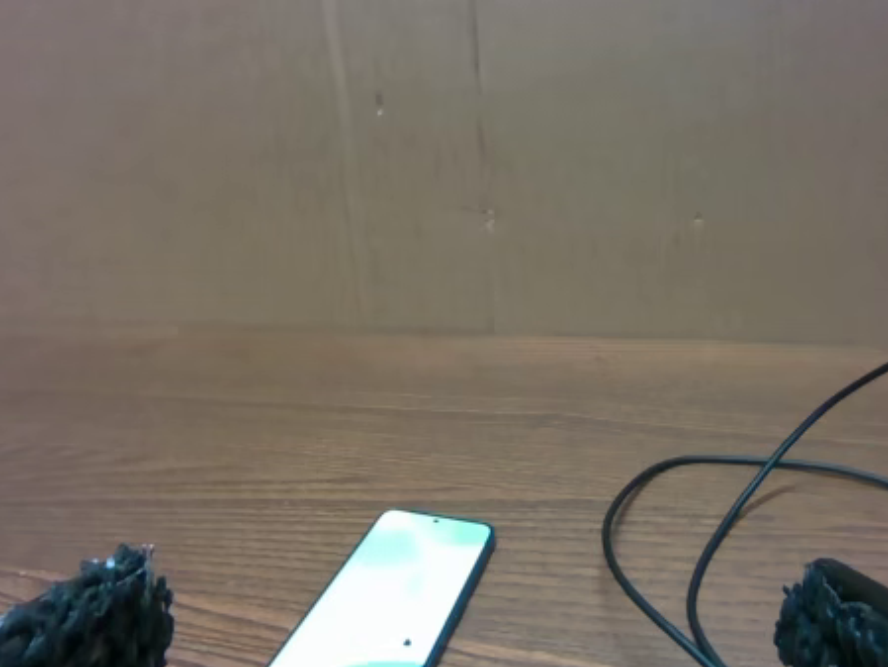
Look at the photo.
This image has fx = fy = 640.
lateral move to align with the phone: Left by 0.062 metres.
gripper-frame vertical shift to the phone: Down by 0.185 metres.
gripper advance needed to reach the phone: 0.146 metres.
